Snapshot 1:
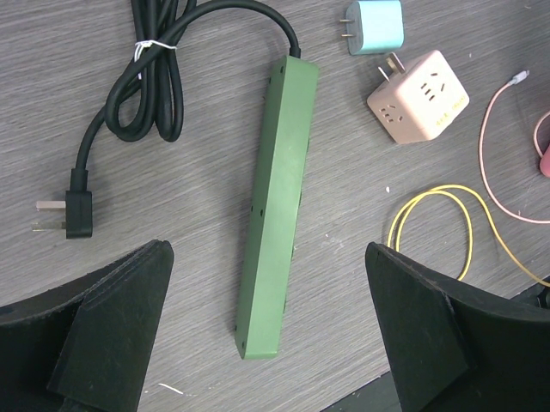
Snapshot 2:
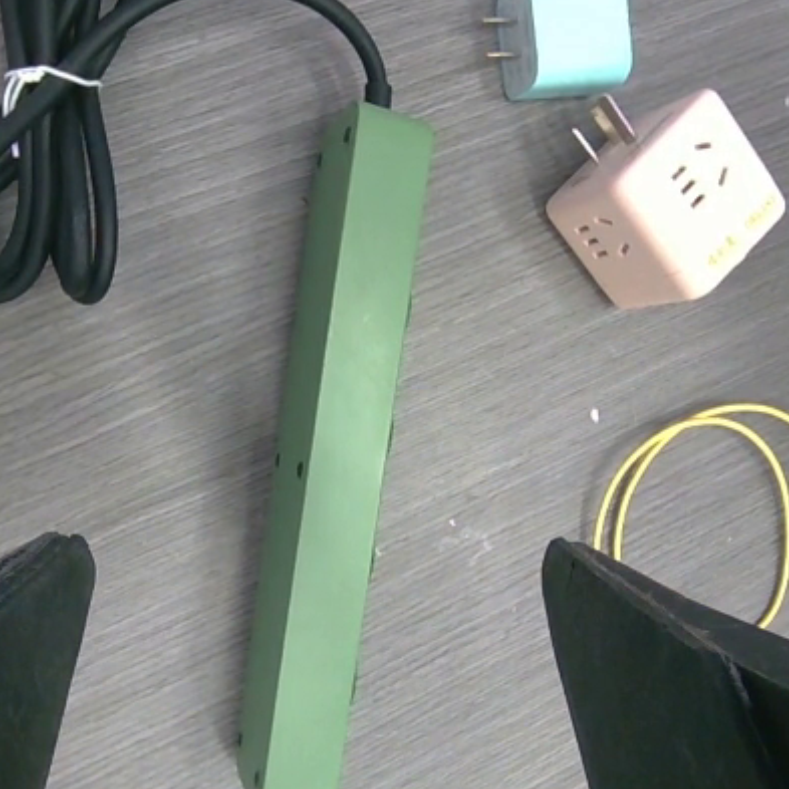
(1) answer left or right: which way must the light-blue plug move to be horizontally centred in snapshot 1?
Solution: left
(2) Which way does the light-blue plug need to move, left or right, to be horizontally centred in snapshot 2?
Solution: left
